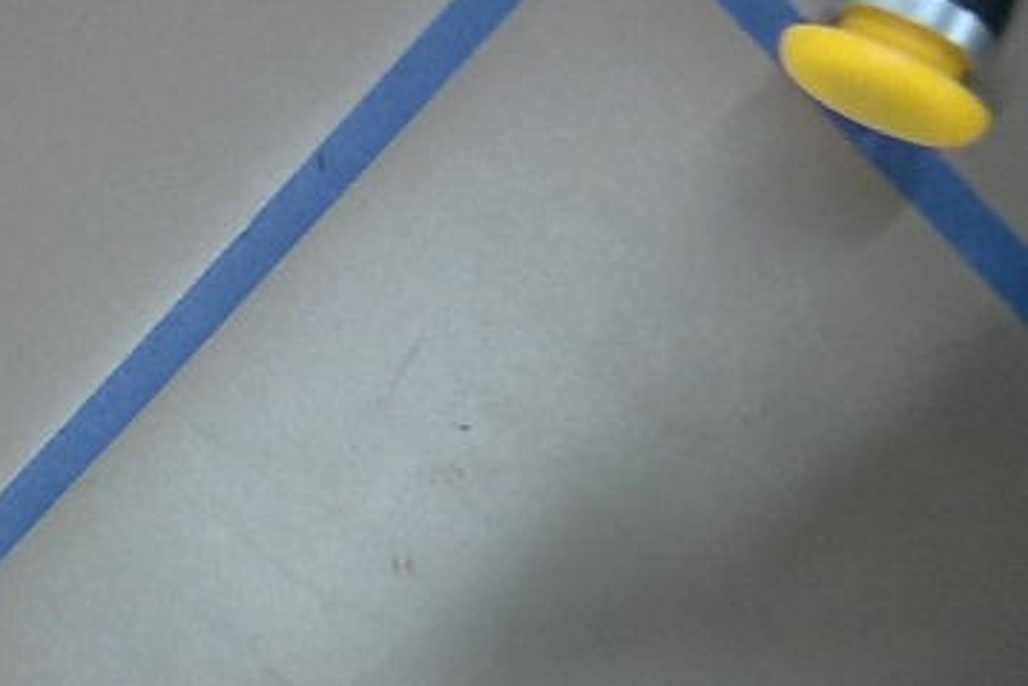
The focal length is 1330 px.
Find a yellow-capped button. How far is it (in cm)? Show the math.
Pixel: (874, 67)
Edges: (789, 30), (991, 119)
Apparent span = √((991 - 789)² + (119 - 30)²) = 221 px
Physical span ≈ 3.7 cm
Distance = focal length · physical span / apparent span = 1330 · 3.7 / 221 = 22.3 cm
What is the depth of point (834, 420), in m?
0.262
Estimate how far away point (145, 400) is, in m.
0.282
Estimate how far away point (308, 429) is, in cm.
27.8
